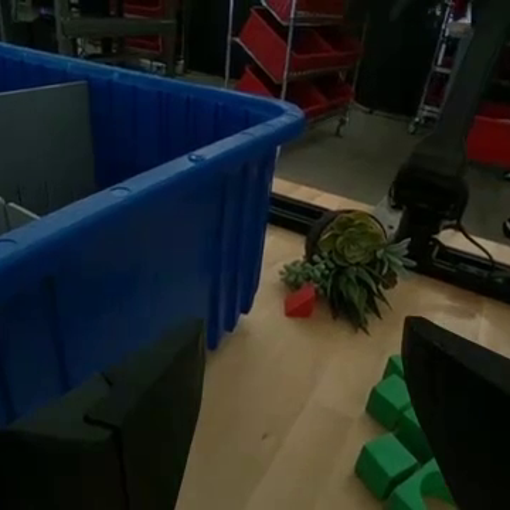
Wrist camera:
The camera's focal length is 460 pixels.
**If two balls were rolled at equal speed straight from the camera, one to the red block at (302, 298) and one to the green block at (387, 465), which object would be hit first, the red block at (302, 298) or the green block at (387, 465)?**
The green block.

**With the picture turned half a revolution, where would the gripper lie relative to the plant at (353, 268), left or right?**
Right.

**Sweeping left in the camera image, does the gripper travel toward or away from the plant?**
Away from.

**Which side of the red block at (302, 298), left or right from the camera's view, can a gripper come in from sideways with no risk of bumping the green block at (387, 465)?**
Left.

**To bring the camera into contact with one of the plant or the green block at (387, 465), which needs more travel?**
The plant.

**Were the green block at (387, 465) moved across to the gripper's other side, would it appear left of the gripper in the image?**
Yes.

